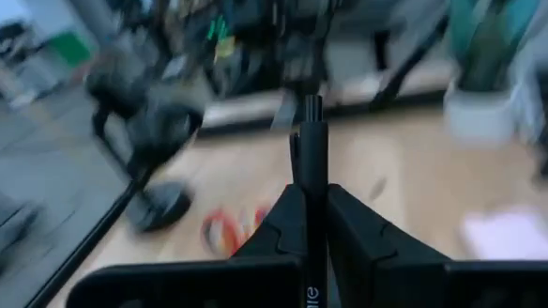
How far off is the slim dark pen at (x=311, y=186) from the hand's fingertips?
1.1 centimeters.
